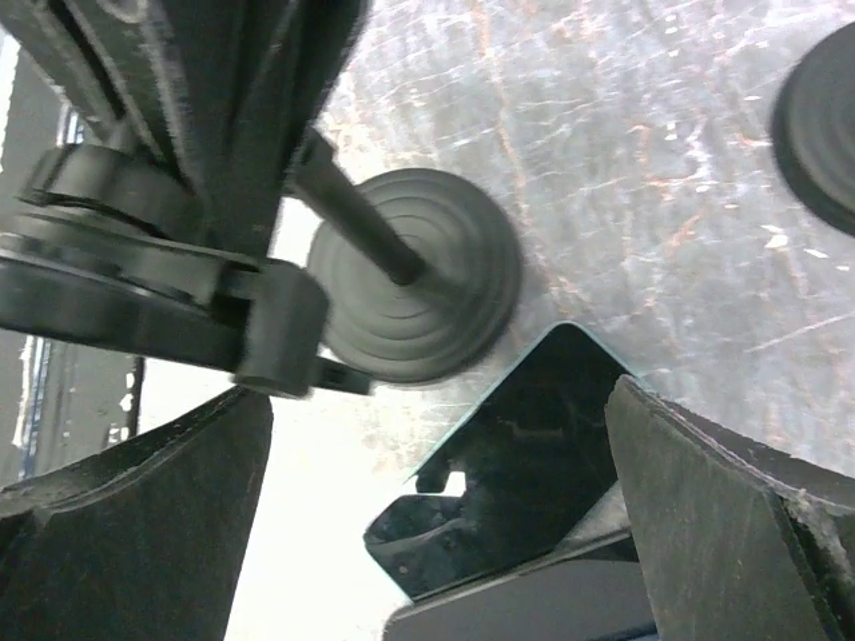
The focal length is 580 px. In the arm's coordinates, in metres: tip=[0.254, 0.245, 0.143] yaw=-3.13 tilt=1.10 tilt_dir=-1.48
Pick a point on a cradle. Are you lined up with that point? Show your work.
Cradle: at (96, 287)
Spot straight below the gripper: (486, 412)
Offset right in the picture: about -0.029 m
Offset up in the picture: about 0.005 m
Picture right, in the arm's axes = (cos(yaw), sin(yaw)) = (cos(-3.13), sin(-3.13)) = (-1.000, -0.012)
Picture up, in the arm's axes = (-sin(yaw), cos(yaw)) = (0.012, -1.000)
Move = offset right * picture right + offset up * picture up = -0.029 * (-1.000, -0.012) + 0.005 * (0.012, -1.000) = (0.029, -0.005) m
Target = tip + move = (0.254, 0.245) + (0.029, -0.005) = (0.283, 0.240) m
Distance to move = sqrt(0.029^2 + (-0.005)^2) = 0.029 m
Lined up (within 0.02 m)? 0.029 >= 0.02, so no
